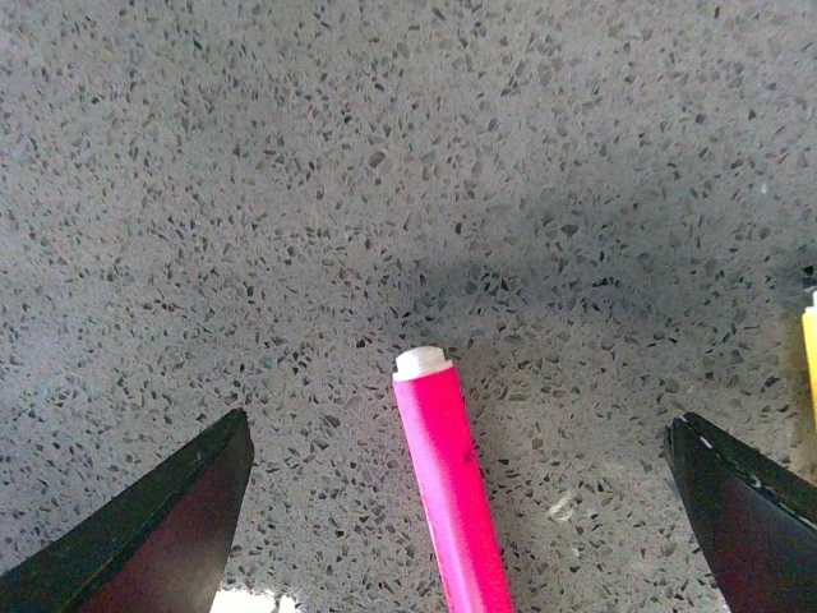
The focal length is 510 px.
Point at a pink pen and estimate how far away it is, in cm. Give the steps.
Location: (427, 382)
Edge pixels: (421, 491), (480, 476)
Apparent span = √((480 − 421)² + (491 − 476)²) = 61 px
Real span ≈ 1.4 cm
Depth = focal length × real span / apparent span = 510 × 1.4 / 61 = 11.7 cm
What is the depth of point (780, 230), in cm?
11.3
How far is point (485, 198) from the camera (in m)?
0.127
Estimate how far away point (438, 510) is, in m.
0.118
